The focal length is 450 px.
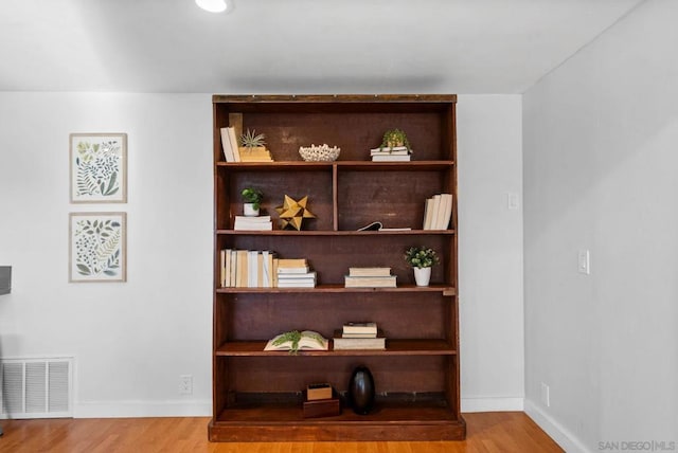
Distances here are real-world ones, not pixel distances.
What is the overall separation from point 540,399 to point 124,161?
133 inches

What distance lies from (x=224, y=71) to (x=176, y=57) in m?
0.32

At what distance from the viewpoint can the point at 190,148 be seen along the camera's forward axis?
3330mm

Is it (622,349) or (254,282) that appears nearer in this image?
(622,349)

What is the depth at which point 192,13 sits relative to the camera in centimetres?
214

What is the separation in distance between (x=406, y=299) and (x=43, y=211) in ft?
8.88

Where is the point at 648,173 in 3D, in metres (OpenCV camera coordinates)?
(1.38, -0.24, 2.01)

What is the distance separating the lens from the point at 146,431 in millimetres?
3016

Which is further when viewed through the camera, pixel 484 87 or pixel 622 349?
pixel 484 87

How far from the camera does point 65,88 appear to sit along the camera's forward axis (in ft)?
10.6

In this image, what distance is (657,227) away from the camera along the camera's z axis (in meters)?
1.95

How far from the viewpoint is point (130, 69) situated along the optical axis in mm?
2873

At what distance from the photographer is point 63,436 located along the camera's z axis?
2.95 meters

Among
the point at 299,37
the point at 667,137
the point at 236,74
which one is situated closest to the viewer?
the point at 667,137

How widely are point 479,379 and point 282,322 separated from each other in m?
1.51

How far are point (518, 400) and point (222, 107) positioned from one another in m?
2.98

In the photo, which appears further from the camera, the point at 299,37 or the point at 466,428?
the point at 466,428

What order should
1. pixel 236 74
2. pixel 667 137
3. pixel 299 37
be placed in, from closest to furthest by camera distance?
pixel 667 137 < pixel 299 37 < pixel 236 74

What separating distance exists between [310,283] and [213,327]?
2.27 feet

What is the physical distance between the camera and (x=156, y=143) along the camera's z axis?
3.32m

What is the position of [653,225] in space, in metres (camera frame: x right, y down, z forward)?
(1.38, 0.00, 1.98)

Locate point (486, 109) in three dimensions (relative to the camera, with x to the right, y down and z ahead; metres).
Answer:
(1.10, -0.87, 3.37)

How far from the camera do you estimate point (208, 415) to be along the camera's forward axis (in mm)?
3262
